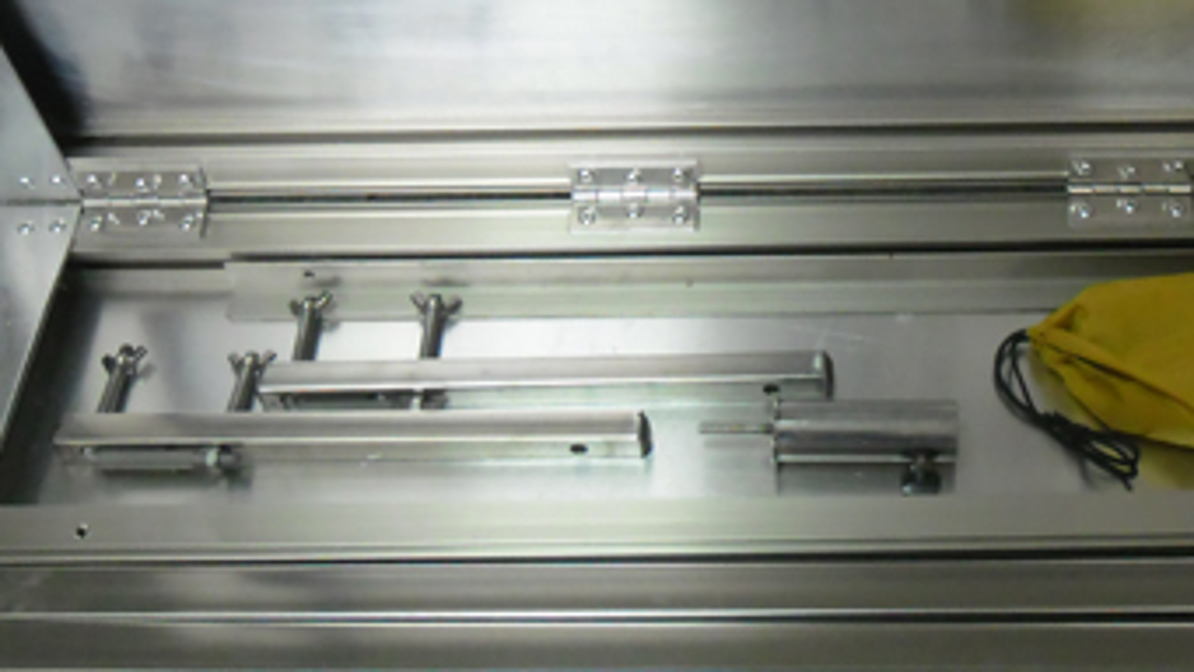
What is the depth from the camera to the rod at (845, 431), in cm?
103.1
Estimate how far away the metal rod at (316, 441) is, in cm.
107.5
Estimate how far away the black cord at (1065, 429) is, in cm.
104.1
